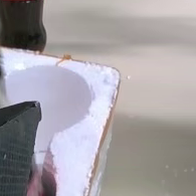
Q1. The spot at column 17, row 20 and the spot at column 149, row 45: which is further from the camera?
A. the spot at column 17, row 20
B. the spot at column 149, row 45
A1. B

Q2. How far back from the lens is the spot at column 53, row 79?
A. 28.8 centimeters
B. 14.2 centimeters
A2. A

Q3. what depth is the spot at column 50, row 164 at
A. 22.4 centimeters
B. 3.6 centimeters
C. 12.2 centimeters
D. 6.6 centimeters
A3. A

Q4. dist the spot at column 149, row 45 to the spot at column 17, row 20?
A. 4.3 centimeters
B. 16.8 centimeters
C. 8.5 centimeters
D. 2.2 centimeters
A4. B

